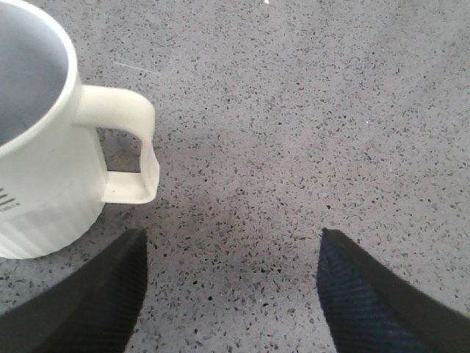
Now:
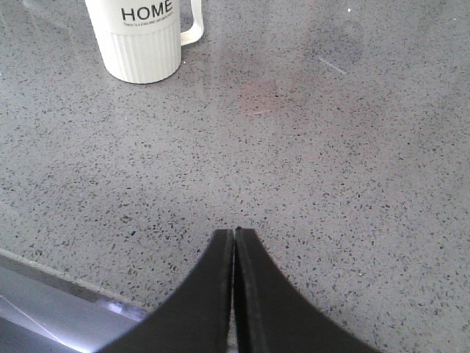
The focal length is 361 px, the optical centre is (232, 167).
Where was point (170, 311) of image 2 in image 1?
on the gripper
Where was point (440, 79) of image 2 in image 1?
[252, 130]
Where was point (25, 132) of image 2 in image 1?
out of view
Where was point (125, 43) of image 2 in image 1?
out of view
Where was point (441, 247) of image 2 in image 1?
out of view
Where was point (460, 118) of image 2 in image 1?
[286, 208]
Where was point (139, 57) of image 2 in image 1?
out of view
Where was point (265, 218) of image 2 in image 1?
out of view
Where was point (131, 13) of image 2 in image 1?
out of view
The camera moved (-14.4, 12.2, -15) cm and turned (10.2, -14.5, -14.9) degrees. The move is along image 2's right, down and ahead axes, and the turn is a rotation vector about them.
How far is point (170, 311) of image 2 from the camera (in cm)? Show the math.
In image 1: it moves with the camera, so can't triangulate
Depth ≈ 6.9 cm
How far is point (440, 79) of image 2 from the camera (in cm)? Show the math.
In image 1: (252, 130)
Lens distortion: small
Corrected for the turn = (252, 130) rotated by (-10.2, 14.5, 14.9) degrees = (347, 213)
Parallax in y = 213 − 79 = 134 px
Pixels from centre = 213 − 167 = 46 px
Depth = (focal length × move down − pixels from centre × move ahead) ÷ parallax = (361 × 12.2 − 46 × (-15)) ÷ 134 = (4404.2 − (-690)) ÷ 134 = 5094.2 ÷ 134 = 38.0 cm
